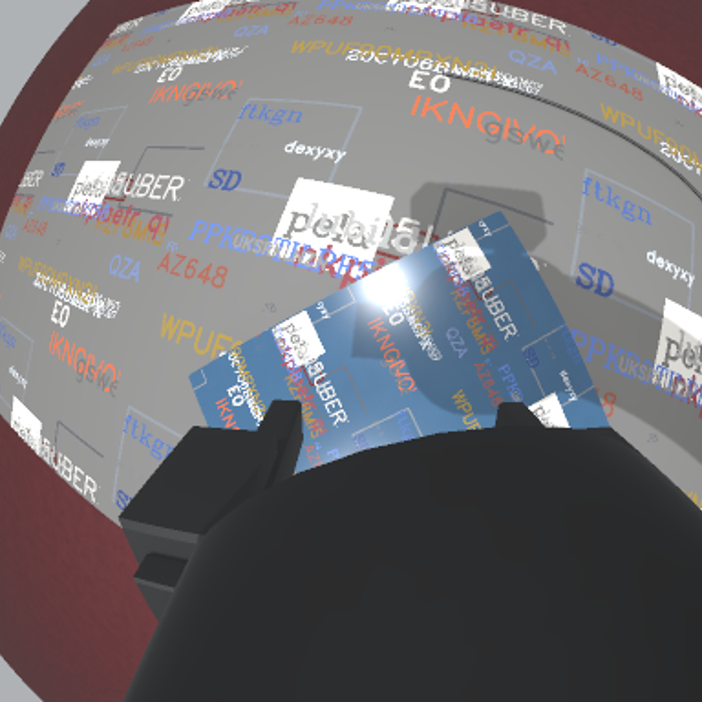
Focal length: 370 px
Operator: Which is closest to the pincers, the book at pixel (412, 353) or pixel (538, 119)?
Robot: the book at pixel (412, 353)
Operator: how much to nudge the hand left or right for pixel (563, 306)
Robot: right 0.102 meters
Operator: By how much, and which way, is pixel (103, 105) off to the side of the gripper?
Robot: left 0.286 meters
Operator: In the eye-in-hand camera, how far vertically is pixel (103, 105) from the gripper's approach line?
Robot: up 0.227 meters
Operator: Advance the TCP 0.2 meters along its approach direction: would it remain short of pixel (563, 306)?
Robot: no
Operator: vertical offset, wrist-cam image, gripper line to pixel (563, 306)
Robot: up 0.022 meters
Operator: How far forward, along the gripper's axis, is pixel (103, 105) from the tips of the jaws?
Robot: 0.232 meters
